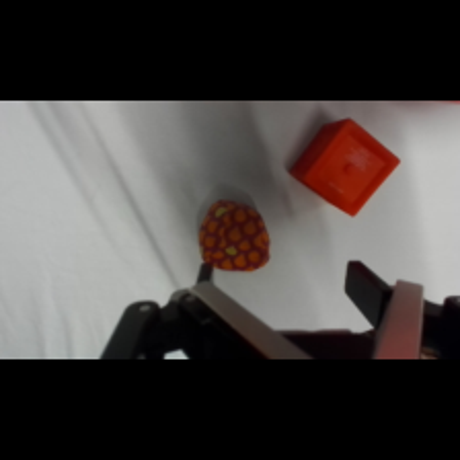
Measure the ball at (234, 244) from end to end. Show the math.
Actual span ≈ 6.2 cm
Edges: (234, 202), (234, 270)
Apparent span = 270 − 202 = 68 px
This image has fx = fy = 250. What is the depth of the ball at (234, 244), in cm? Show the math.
Depth = focal length × actual span ÷ apparent span = 250 × 6.2 ÷ 68 = 22.8 cm
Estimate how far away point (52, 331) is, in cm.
29.6
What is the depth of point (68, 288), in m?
0.28
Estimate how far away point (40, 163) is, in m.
0.24
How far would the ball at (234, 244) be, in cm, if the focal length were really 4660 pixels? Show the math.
Depth = focal length × actual span ÷ apparent span = 4660 × 6.2 ÷ 68 = 424.9 cm
